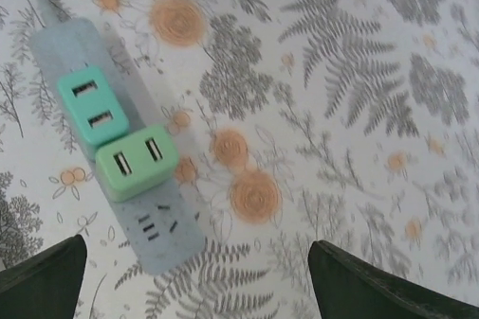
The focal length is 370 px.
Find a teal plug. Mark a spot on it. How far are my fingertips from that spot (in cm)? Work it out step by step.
Where the fingertips would meet: at (196, 248), depth ≈ 14.9 cm
Teal plug: at (137, 163), depth ≈ 19.3 cm
Forward = object depth - fingertip depth = 19.3 - 14.9 = 4.4 cm
Right of the fingertips ≈ -3.1 cm
Down from the fingertips ≈ -3.8 cm
Straight-line distance = sqrt(forward^2 + right^2 + down^2) = sqrt(4.4^2 + (-3.1)^2 + (-3.8)^2) = 6.6 cm
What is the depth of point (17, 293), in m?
0.095
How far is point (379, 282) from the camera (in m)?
0.097
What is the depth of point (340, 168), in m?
0.302
